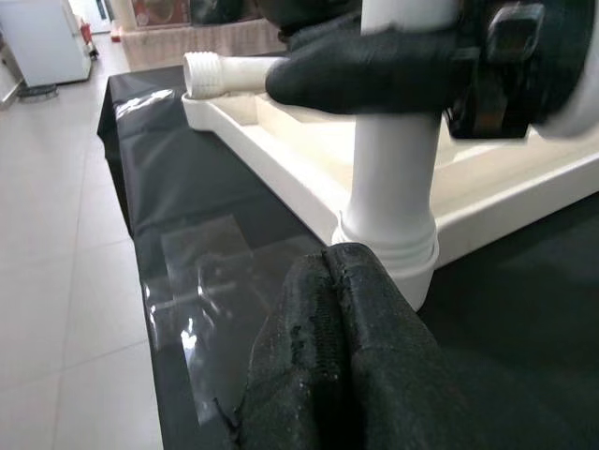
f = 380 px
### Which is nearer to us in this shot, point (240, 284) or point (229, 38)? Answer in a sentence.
Of the two, point (240, 284) and point (229, 38), the one nearest the camera is point (240, 284).

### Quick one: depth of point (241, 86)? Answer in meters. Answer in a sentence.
Point (241, 86) is at a depth of 0.425 m.

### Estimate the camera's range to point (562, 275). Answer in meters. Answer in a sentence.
The range from the camera to point (562, 275) is 0.226 m.

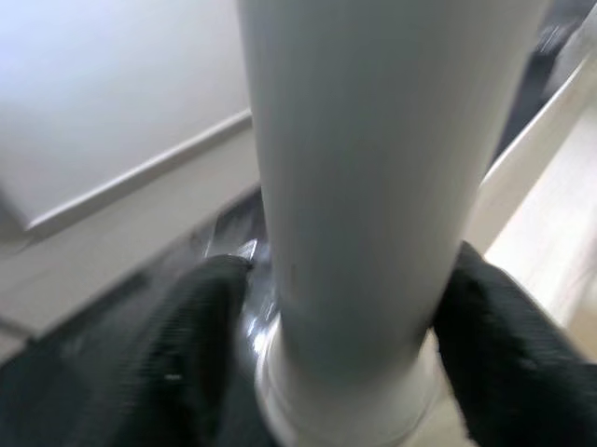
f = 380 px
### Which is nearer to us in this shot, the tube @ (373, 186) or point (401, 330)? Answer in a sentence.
Of the two, the tube @ (373, 186) and point (401, 330), the one nearest the camera is the tube @ (373, 186).

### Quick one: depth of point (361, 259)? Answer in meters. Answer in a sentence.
Point (361, 259) is at a depth of 0.062 m.

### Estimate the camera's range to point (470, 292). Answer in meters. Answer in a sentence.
The range from the camera to point (470, 292) is 0.074 m.

